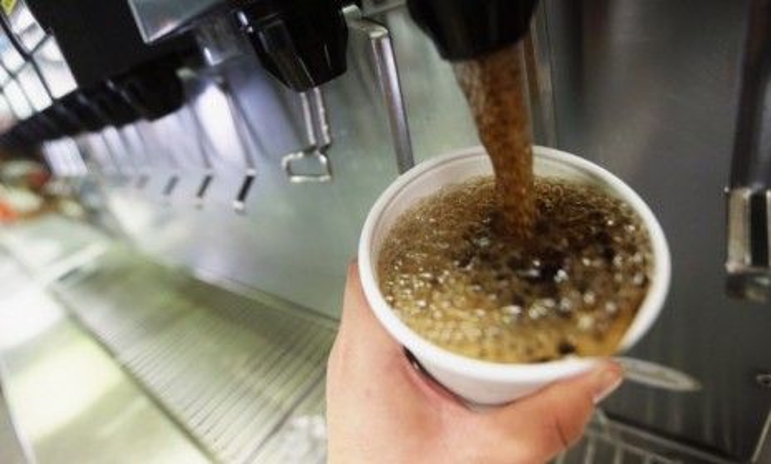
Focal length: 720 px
Q1. Tell me how far it is between the metal bracket at x=387, y=85 and the spot at pixel x=667, y=168.
1) 6.3 cm 2) 11.8 cm
A1. 2) 11.8 cm

Q2. Out of the spot at pixel x=433, y=189 and the spot at pixel x=438, y=136, which is closer in?
1) the spot at pixel x=433, y=189 2) the spot at pixel x=438, y=136
A2. 1) the spot at pixel x=433, y=189

Q3. Which is the far one, the spot at pixel x=738, y=265 or the metal bracket at x=387, y=85?
1) the metal bracket at x=387, y=85 2) the spot at pixel x=738, y=265
A3. 1) the metal bracket at x=387, y=85

Q4. Along the viewing direction, how far away is the spot at pixel x=667, y=168?
1) 46.4 cm 2) 16.3 cm 3) 27.5 cm 4) 78.4 cm
A4. 3) 27.5 cm

Q5. Could you tell me how far apart the spot at pixel x=433, y=189 and the spot at pixel x=738, y=265 really are?
1) 5.0 cm 2) 10.6 cm
A5. 2) 10.6 cm

